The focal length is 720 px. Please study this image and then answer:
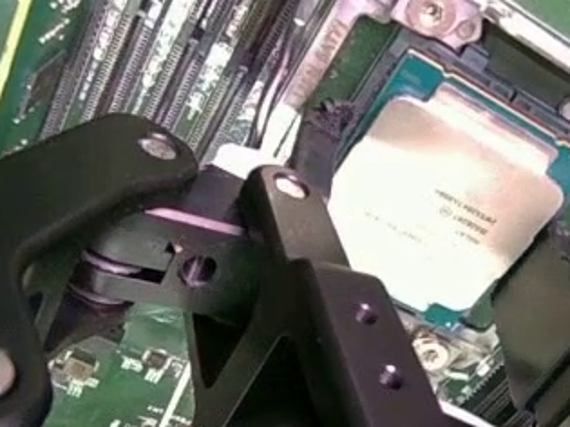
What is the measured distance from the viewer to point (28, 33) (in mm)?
113

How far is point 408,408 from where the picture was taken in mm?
74

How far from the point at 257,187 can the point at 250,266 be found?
0.01 metres

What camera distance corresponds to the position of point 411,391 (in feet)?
0.25

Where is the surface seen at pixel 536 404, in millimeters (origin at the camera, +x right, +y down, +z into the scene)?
(44, 34, 121)

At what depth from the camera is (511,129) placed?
136mm

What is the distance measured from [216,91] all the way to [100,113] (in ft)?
0.08

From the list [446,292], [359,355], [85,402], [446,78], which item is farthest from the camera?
[85,402]

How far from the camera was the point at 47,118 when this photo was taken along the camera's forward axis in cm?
15.0

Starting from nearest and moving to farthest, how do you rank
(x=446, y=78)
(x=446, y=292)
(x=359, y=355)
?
(x=359, y=355), (x=446, y=78), (x=446, y=292)

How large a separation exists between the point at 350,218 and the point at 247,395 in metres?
0.06

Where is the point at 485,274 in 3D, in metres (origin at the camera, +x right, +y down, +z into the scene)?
(0.044, 0.013, 0.153)

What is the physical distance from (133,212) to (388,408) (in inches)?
1.83

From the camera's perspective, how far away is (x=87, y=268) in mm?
103

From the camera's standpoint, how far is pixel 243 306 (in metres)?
0.11

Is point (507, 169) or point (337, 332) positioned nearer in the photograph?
point (337, 332)

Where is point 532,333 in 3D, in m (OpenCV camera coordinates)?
(0.048, 0.023, 0.132)

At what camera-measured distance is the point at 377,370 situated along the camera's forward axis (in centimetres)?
7.7

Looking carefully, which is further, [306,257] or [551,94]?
[551,94]

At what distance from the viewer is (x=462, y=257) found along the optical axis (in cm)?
15.1

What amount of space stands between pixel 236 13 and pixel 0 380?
0.09 meters

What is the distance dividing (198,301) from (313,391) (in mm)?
37

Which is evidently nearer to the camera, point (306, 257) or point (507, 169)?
point (306, 257)
